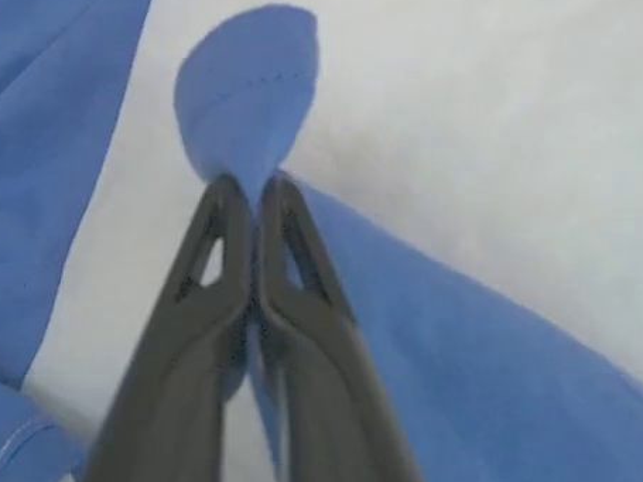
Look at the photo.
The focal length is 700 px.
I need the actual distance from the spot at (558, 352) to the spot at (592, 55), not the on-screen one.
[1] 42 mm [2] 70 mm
[2] 70 mm
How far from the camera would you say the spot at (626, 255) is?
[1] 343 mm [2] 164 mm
[2] 164 mm
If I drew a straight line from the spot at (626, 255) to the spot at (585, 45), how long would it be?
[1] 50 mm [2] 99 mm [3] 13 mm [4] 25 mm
[1] 50 mm
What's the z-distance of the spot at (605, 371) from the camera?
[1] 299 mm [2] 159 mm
[2] 159 mm
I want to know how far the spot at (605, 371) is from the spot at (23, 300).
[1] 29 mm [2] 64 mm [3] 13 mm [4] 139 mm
[4] 139 mm
